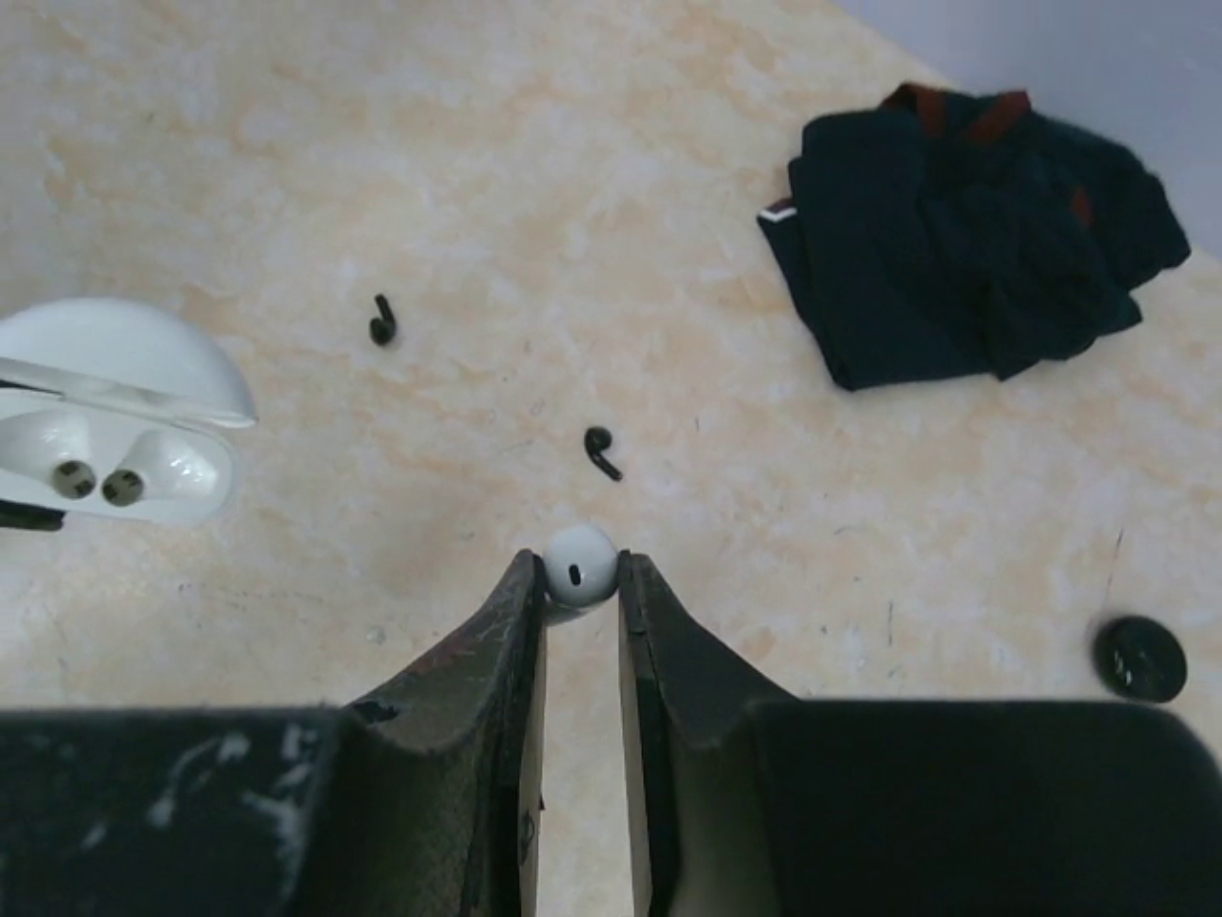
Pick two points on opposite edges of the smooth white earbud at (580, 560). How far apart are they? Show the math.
True span ≈ 1.6 cm
Endpoints: (580, 524), (580, 608)
Span in pixels = 608 − 524 = 84 px
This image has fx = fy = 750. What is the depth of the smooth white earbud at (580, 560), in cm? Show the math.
Depth = focal length × true span / span in pixels = 750 × 1.6 / 84 = 14.3 cm
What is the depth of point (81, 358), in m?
0.130
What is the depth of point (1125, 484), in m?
0.459
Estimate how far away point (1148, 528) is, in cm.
45.2
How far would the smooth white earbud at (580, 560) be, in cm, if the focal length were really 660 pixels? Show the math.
Depth = focal length × true span / span in pixels = 660 × 1.6 / 84 = 12.6 cm
